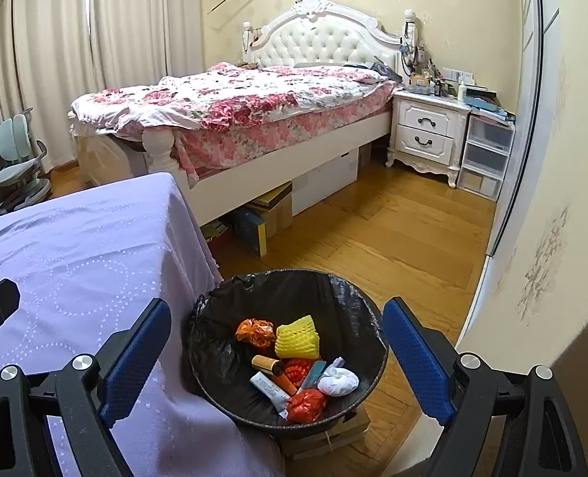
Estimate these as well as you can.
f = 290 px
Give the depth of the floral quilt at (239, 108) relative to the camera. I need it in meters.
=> Maybe 0.899 m.
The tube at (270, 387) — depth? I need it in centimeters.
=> I'd estimate 37.5 cm.
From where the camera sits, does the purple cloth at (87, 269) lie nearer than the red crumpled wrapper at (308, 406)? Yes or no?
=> yes
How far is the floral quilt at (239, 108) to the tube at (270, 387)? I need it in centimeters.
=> I'd say 84.7 cm.
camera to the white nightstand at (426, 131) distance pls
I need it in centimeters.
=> 168.9 cm.
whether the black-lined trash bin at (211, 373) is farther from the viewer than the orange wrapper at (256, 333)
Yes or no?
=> no
